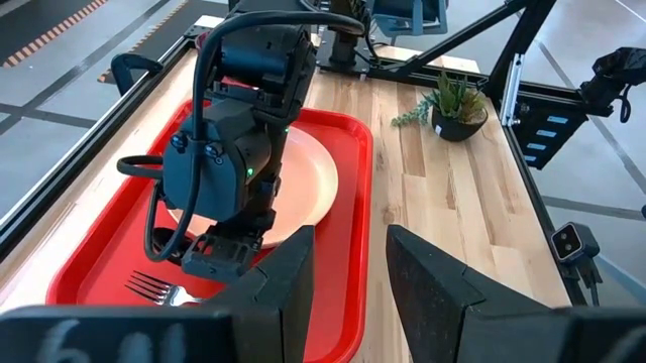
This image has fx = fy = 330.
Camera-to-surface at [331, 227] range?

47.6 centimetres

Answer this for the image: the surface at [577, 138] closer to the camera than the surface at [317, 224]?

no

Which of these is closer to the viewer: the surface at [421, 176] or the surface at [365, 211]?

the surface at [365, 211]

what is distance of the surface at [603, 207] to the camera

176.2 centimetres

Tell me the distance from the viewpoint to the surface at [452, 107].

58.3 centimetres

